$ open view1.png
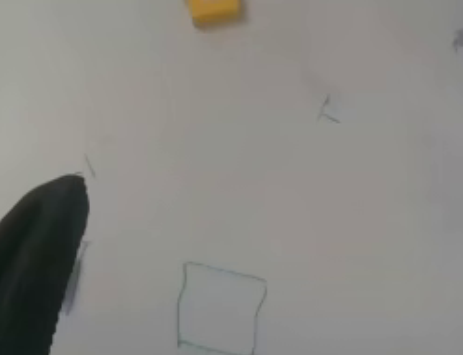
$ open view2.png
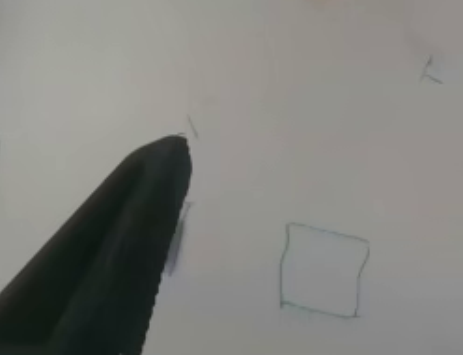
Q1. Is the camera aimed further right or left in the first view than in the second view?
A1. Right

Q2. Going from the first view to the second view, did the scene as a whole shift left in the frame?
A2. No

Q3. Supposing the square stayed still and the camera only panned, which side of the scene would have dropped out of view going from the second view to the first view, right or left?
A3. Left

